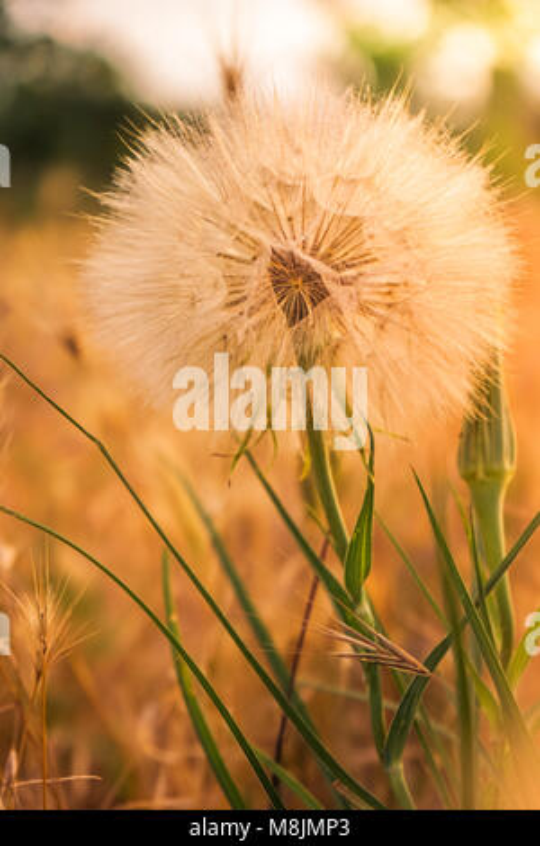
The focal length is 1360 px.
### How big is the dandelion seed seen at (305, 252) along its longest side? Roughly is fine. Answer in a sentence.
Based on the photo, the length of the dandelion seed seen at (305, 252) is estimated at 0.09 m.

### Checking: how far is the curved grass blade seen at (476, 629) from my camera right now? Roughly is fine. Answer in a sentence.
The distance between the camera and the curved grass blade seen at (476, 629) comes out to 0.28 m.

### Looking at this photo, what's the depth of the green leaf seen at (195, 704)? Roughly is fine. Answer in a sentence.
The camera depth at the green leaf seen at (195, 704) is 0.32 m.

